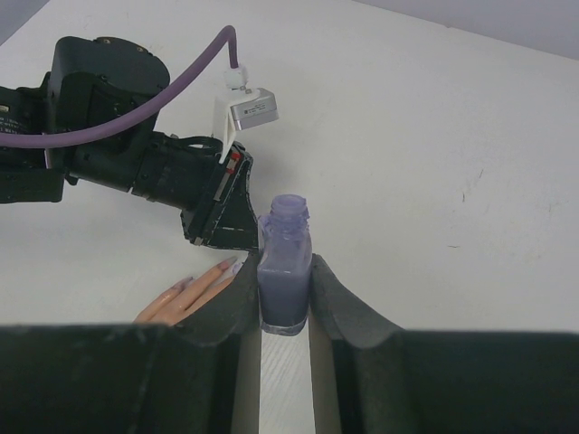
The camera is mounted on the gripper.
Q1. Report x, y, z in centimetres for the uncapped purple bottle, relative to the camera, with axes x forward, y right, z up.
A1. (11.6, -0.2, -1.7)

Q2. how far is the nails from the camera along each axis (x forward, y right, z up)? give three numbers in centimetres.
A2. (42.3, -7.2, -4.8)

